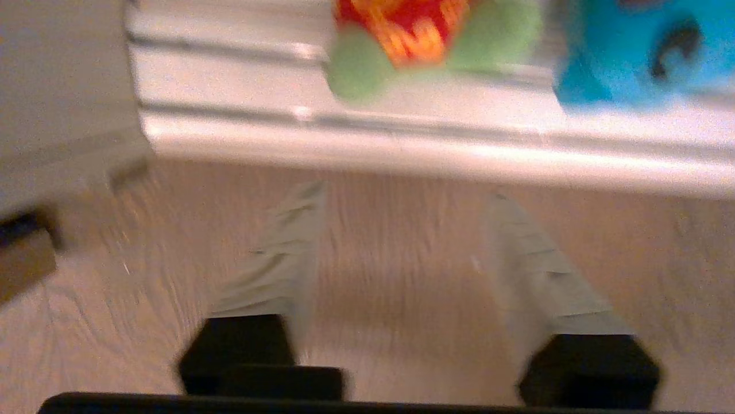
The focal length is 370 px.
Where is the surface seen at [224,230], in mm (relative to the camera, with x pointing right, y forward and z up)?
(-143, 368, -18)

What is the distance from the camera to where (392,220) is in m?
0.382

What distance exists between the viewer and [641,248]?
1.412ft

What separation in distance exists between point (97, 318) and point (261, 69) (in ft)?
1.066

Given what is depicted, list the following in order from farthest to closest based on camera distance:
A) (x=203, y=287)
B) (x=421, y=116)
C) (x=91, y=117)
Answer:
(x=203, y=287), (x=421, y=116), (x=91, y=117)

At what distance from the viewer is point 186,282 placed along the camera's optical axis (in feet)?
1.258

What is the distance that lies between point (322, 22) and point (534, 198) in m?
0.273

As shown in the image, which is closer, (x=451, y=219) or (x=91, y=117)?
(x=91, y=117)

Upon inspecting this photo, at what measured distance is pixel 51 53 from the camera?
0.181 metres

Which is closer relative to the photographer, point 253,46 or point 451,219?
point 253,46

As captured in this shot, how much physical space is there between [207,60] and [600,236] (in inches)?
16.83

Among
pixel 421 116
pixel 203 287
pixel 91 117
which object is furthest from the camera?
pixel 203 287

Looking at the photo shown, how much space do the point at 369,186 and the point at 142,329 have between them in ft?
0.949

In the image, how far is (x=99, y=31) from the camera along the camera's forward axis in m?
0.214

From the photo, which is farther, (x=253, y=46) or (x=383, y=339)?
(x=383, y=339)

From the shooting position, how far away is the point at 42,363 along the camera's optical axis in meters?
0.401

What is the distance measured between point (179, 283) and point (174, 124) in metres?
0.188

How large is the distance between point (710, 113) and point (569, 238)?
0.544 feet

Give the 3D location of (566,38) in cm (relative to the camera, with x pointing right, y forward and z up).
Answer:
(14.3, 26.8, 12.5)

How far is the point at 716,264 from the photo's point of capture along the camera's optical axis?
0.451m

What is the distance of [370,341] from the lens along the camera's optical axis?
429 mm

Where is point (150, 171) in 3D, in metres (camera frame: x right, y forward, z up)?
(-0.202, 0.341, 0.038)

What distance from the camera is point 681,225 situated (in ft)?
1.398
